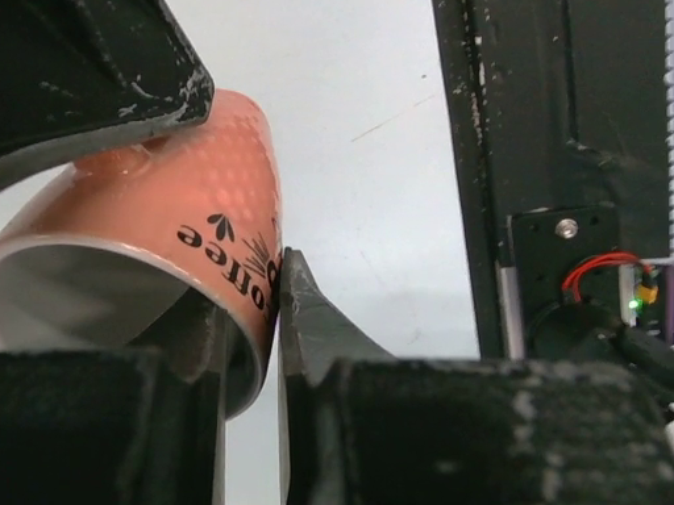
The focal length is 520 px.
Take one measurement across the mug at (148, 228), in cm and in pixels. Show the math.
Actual size ~ 5.9 cm
Edge pixels: (36, 195), (280, 268)
Apparent size = sqrt((280 - 36)**2 + (268 - 195)**2) = 255 px
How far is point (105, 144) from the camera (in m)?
0.094
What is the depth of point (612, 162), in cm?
36.4
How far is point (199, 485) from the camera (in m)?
0.064
